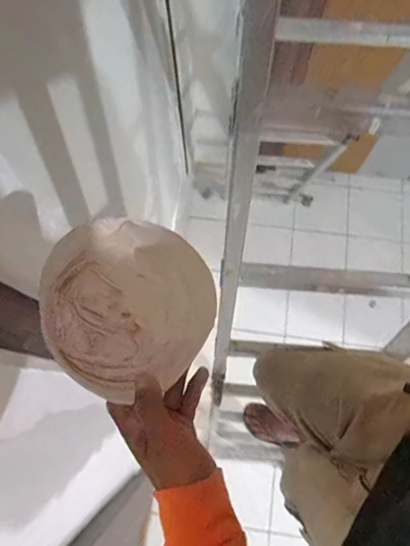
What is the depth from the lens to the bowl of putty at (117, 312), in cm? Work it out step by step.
Edge pixels: (128, 219), (128, 405)
True size across the line of sight ≈ 19.3 cm
Size in pixels = 405 − 219 = 186 px
Focal length ≈ 410 px
Distance = focal length × true size ÷ size in pixels = 410 × 19.3 ÷ 186 = 42.5 cm
